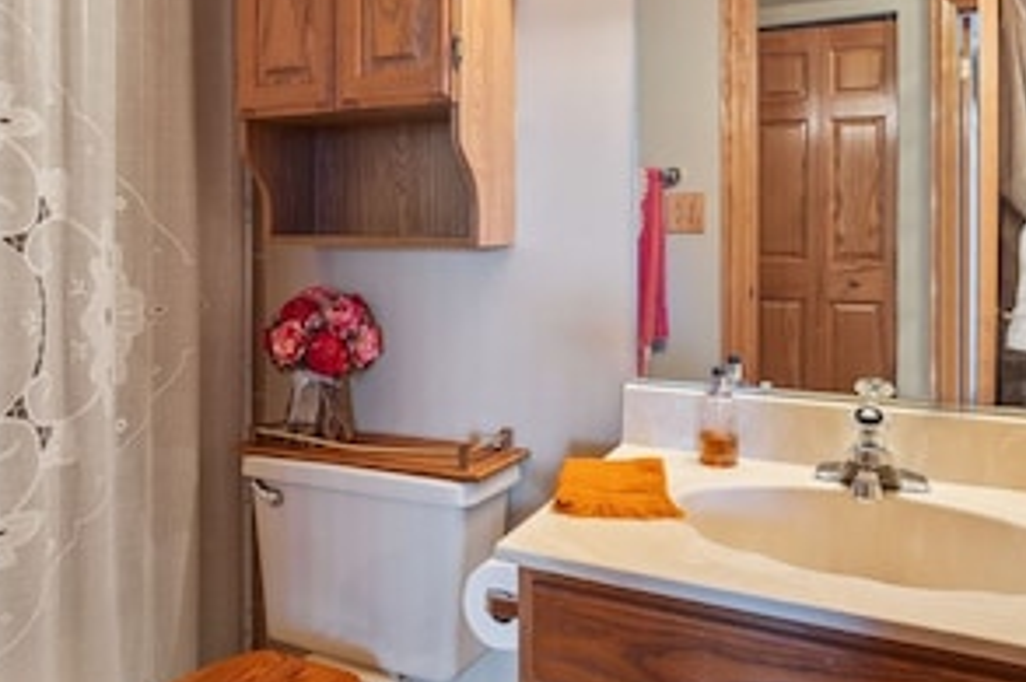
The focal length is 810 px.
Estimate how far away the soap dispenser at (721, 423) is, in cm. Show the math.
Edges: (718, 366), (717, 468)
Physical span ≈ 16.8 cm
Span in the image = √((718 - 717)² + (468 - 366)²) = 102 px
Depth = focal length × physical span / span in the image = 810 × 16.8 / 102 = 133.4 cm
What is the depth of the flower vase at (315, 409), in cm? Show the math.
Edges: (282, 421), (355, 421)
Physical span ≈ 15.0 cm
Span in the image = 355 - 282 = 73 px
Depth = focal length × physical span / span in the image = 810 × 15.0 / 73 = 166.4 cm
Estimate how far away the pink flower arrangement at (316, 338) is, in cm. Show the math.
Edges: (263, 333), (383, 332)
Physical span ≈ 23.7 cm
Span in the image = √((383 - 263)² + (333 - 332)²) = 120 px
Depth = focal length × physical span / span in the image = 810 × 23.7 / 120 = 160.0 cm
